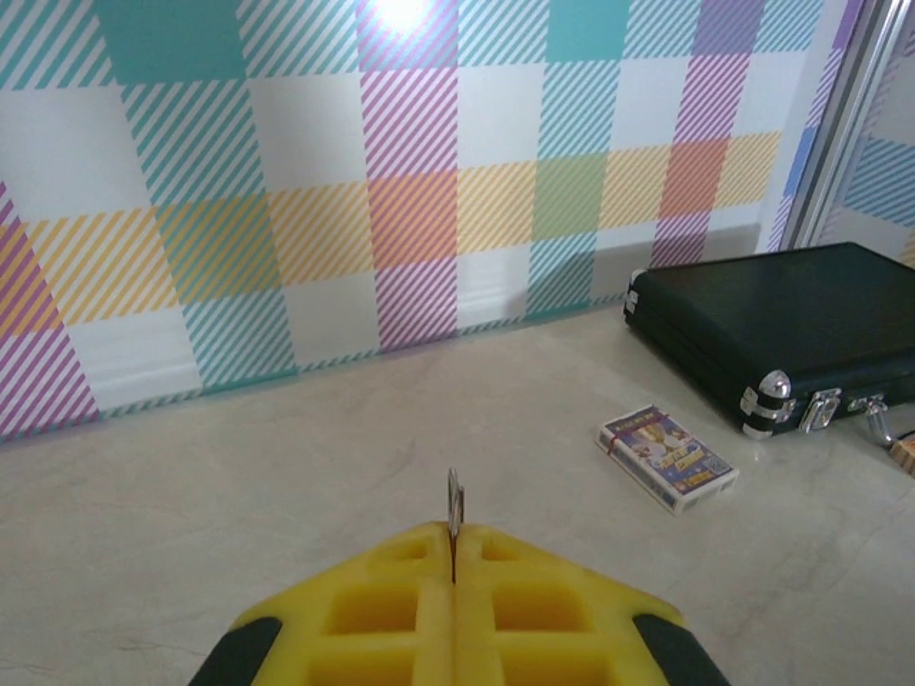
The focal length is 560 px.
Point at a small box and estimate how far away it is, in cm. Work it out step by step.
Location: (662, 456)
Endpoints: (614, 420), (710, 495)
Apparent span = sqrt((710 - 614)^2 + (495 - 420)^2) = 122 px
Real span: about 8.9 cm
Depth = focal length * real span / apparent span = 560 * 8.9 / 122 = 40.9 cm
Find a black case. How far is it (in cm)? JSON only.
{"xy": [795, 336], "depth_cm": 46.8}
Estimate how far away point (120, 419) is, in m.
0.49
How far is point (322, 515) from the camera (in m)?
0.39
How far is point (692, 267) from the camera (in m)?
0.58
